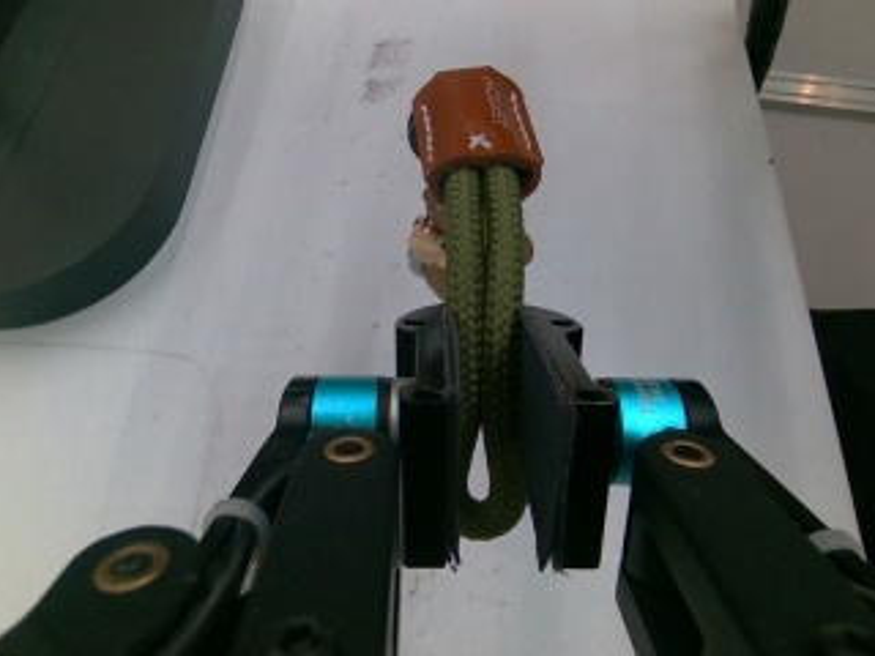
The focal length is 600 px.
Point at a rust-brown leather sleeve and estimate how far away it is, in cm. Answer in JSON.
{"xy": [477, 129], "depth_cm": 9.9}
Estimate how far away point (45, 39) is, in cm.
34.6
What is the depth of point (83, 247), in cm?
28.8
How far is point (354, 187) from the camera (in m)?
0.302
